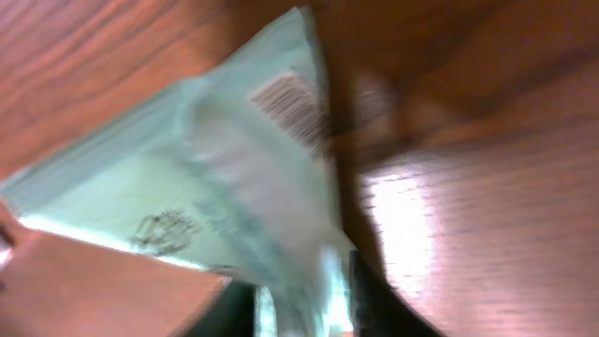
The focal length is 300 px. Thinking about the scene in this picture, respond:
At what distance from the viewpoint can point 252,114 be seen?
0.090 m

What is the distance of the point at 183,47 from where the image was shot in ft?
0.360

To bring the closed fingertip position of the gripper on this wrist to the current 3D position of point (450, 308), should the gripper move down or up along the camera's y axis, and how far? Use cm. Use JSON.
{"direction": "down", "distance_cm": 2.6}

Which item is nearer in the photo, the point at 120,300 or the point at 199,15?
the point at 199,15

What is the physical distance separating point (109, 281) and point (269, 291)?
0.193 meters

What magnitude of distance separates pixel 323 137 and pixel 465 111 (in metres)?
0.045

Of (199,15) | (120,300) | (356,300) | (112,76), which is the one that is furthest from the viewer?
(120,300)

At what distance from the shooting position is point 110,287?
0.735 feet

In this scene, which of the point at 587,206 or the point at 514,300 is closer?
the point at 587,206

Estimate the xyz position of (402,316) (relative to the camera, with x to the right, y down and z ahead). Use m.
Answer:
(0.020, 0.029, 0.057)

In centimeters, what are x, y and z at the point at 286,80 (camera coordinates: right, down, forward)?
(-0.3, -2.7, 9.4)

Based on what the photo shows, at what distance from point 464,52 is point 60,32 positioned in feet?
0.497

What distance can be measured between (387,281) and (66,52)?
6.69 inches

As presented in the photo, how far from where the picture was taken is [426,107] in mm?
93

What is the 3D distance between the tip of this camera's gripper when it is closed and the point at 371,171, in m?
0.046

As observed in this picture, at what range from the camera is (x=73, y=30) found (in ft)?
0.398

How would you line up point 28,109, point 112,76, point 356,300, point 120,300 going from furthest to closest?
1. point 120,300
2. point 28,109
3. point 112,76
4. point 356,300

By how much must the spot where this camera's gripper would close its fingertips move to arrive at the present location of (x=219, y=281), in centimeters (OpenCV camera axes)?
(-4.4, 3.1, 8.0)

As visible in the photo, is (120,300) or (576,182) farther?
(120,300)

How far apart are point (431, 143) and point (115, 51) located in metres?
0.124

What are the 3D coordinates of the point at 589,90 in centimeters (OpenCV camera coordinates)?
(7.6, -2.0, 7.9)

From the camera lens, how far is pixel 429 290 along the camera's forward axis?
129 mm

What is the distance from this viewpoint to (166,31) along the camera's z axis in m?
0.109

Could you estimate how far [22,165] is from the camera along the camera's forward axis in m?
0.181

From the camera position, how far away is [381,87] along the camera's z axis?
0.311ft

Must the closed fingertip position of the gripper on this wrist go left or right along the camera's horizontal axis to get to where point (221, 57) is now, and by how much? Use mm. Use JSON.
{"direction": "left", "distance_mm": 26}
